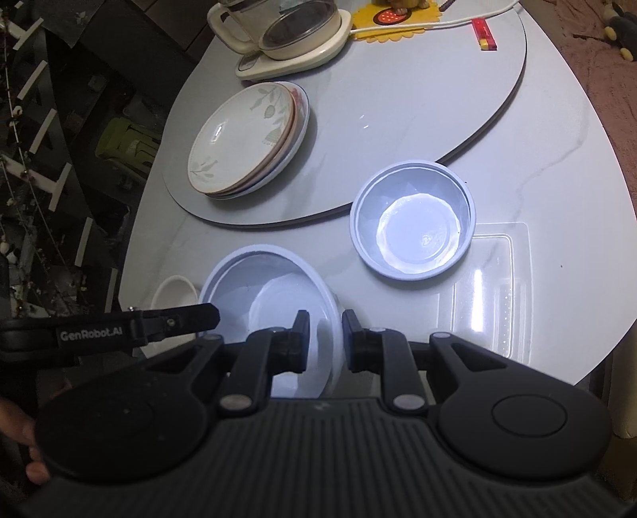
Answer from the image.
Input: Is the spot at (544, 137) more in the foreground than the spot at (437, 61)?
(A) No
(B) Yes
Output: (B)
Input: hey which is further back, the spot at (138, 62) or the spot at (229, 301)
(A) the spot at (229, 301)
(B) the spot at (138, 62)
Output: (B)
Input: Is the spot at (486, 37) nearer than 20 cm to the camera or not?
(A) No
(B) Yes
Output: (A)
Input: depth from camera for the spot at (77, 205)
(A) 126.8 cm
(B) 252.2 cm
(C) 32.1 cm
(D) 63.8 cm
Output: (A)
Input: From the camera, how far is the spot at (536, 122)?
(A) 9.4 cm
(B) 15.9 cm
(C) 45.4 cm
(D) 26.8 cm
Output: (D)
